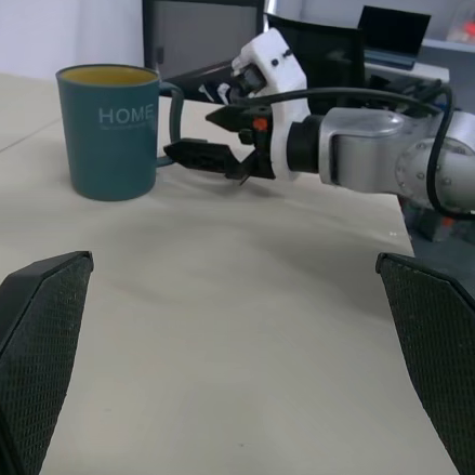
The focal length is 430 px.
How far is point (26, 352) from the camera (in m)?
0.068
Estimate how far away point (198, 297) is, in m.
0.263
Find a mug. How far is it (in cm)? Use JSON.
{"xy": [108, 130], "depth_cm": 32.0}
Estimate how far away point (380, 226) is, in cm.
35.5
